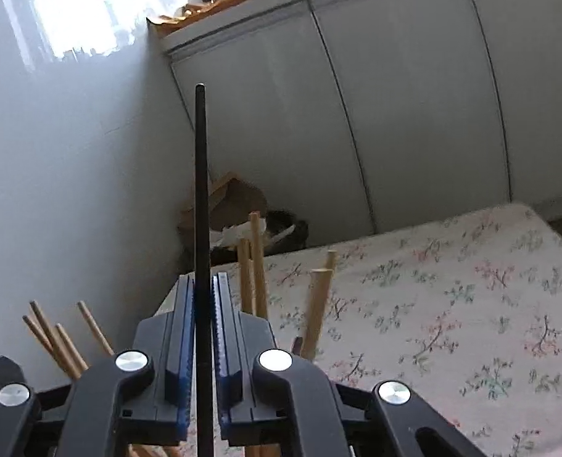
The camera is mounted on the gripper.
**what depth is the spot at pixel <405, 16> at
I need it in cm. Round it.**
Approximately 75 cm.

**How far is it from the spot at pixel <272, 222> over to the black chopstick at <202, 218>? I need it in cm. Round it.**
approx 67 cm

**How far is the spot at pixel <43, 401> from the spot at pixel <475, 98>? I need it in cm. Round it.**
Best guess: 97 cm.

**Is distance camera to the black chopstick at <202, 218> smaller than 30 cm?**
yes

